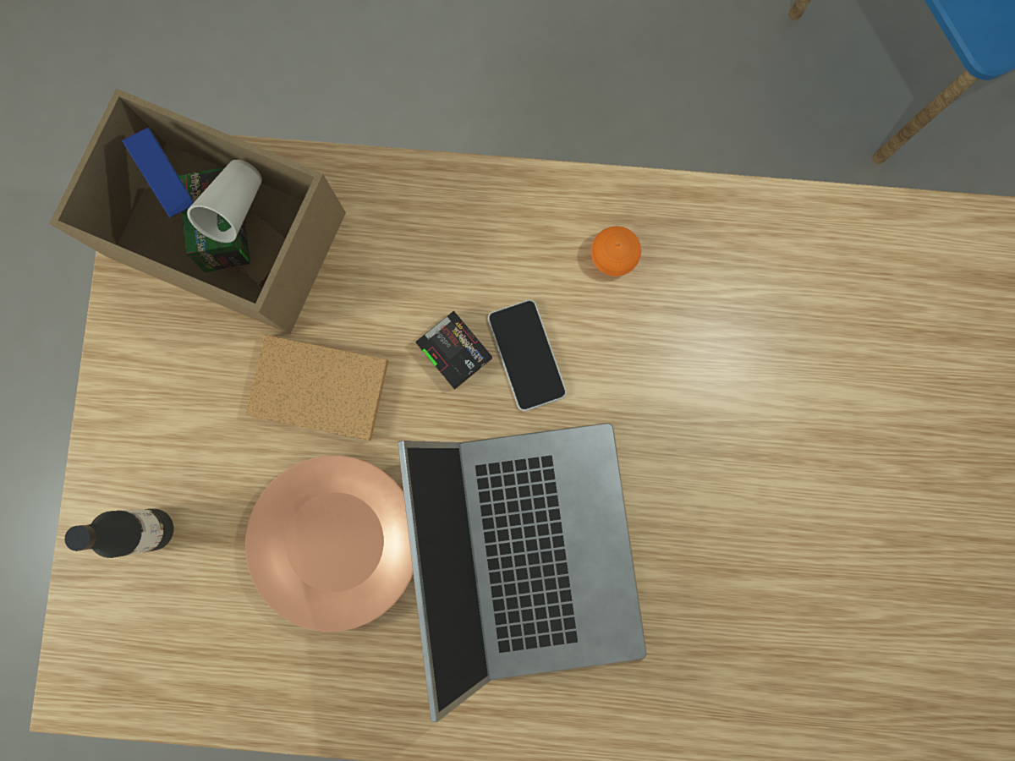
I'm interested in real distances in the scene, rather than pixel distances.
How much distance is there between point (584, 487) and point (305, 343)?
45.1 cm

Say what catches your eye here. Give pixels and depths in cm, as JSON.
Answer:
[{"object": "cup", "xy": [226, 200], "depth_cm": 119.7}, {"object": "plate", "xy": [330, 544], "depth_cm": 130.4}]

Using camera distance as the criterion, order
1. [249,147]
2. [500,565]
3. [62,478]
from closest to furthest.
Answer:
[249,147] < [500,565] < [62,478]

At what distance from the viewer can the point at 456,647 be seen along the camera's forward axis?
3.845ft

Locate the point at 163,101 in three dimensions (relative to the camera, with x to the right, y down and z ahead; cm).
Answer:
(-77.2, -62.6, 205.7)

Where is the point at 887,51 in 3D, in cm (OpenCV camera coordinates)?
(85.8, -74.4, 206.7)

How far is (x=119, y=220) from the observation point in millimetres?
1336

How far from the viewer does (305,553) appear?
130.2 cm

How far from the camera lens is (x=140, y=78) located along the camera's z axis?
2.06 meters

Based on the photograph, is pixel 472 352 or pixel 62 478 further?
pixel 62 478

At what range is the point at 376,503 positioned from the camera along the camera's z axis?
4.287 feet

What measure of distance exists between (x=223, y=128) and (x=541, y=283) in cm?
106.6

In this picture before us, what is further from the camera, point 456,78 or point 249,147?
point 456,78

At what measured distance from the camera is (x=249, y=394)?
1.33 metres

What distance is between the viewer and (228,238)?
1233 millimetres

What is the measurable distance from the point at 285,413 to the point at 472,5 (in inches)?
47.67

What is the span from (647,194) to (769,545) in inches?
21.34

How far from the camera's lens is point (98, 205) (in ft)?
4.16
